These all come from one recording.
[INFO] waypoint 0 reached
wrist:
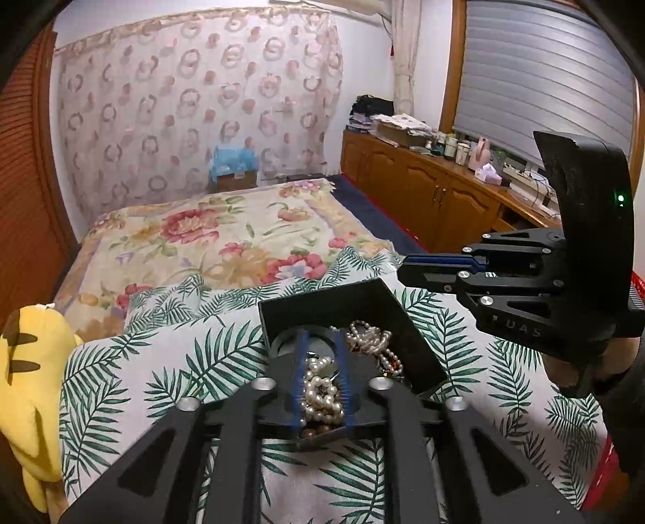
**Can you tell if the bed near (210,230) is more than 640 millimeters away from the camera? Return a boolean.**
true

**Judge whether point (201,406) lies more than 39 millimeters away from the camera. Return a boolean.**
true

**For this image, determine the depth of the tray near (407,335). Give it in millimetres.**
approximately 220 millimeters

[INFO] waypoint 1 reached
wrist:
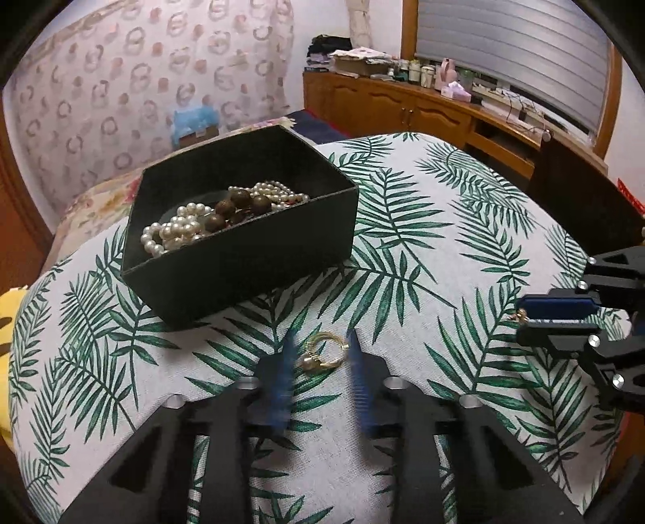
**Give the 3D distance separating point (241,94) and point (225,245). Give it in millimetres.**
approximately 2051 millimeters

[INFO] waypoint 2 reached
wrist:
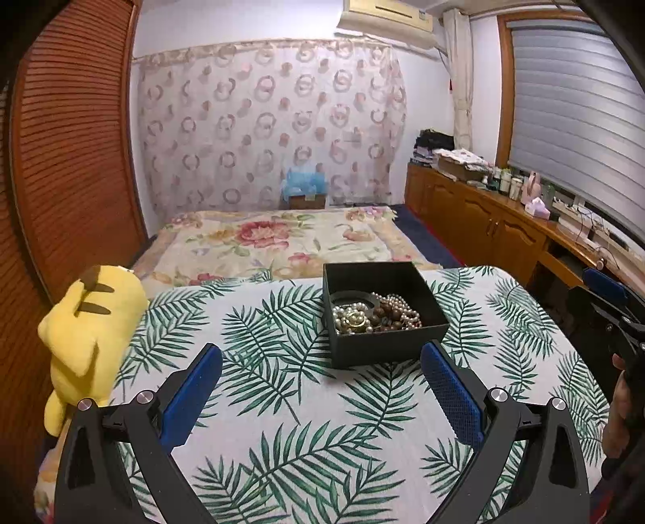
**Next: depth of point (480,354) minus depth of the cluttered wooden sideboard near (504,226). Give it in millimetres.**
approximately -900 millimeters

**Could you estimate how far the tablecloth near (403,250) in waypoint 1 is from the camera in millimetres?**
approximately 172 millimeters

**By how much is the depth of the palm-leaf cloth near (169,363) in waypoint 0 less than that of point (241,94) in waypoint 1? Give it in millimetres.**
1277 millimeters

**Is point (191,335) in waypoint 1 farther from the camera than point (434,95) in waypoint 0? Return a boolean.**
false

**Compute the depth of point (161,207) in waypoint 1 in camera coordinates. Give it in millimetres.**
approximately 175 millimeters

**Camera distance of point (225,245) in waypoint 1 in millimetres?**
approximately 107 millimeters

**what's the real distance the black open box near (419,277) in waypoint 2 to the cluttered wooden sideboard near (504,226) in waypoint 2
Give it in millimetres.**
approximately 1313 millimeters

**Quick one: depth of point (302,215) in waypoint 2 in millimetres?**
approximately 1359 millimeters

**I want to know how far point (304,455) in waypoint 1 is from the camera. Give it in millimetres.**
approximately 93 millimeters

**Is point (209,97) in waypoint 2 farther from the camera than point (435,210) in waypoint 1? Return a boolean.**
true

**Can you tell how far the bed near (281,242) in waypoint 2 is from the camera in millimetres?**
approximately 1107 millimeters

